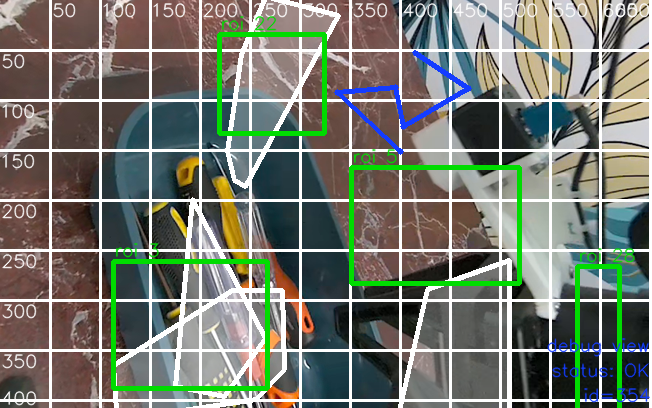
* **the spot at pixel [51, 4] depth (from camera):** 11.6 inches
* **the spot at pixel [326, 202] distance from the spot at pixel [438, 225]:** 11.0 inches
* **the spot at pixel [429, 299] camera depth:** 10.0 inches
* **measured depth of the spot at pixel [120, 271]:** 10.4 inches
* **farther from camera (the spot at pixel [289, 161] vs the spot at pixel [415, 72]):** the spot at pixel [415, 72]
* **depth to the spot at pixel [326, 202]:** 14.5 inches
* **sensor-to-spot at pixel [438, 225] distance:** 24.4 inches
